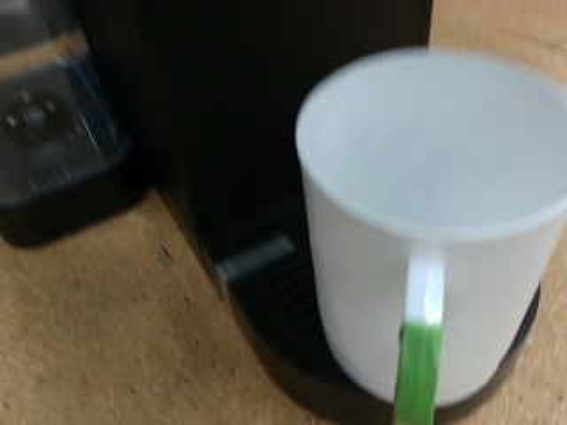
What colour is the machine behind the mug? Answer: The machine behind the mug is black.
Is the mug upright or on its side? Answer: Upright
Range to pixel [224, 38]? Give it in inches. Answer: approx. 7.2 inches
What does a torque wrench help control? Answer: A torque wrench helps control how tightly a bolt or nut is turned.
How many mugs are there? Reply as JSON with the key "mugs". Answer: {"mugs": 1}
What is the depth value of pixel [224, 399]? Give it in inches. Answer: approx. 8.4 inches
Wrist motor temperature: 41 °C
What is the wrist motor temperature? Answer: The wrist motor temperature is 41 °C.
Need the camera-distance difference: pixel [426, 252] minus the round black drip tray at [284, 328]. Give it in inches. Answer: approx. -3.1 inches
